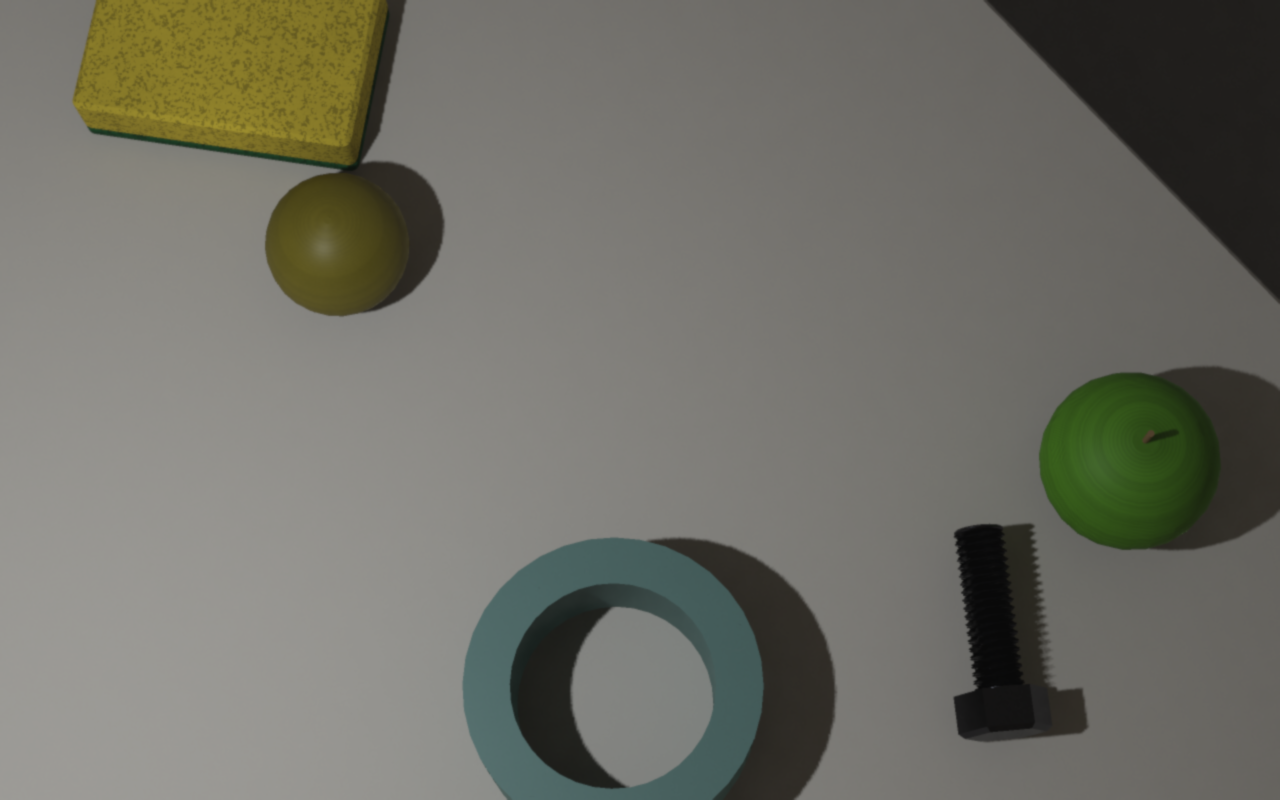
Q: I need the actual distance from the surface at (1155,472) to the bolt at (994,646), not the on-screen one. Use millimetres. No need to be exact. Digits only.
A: 90
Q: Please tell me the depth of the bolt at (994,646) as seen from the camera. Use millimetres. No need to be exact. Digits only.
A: 900
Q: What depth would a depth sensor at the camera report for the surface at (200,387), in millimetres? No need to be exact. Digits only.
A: 953
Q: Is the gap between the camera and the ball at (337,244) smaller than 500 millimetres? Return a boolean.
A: false
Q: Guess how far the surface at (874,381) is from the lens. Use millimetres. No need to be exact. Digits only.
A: 951
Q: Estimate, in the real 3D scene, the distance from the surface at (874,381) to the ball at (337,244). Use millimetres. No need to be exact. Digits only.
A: 221
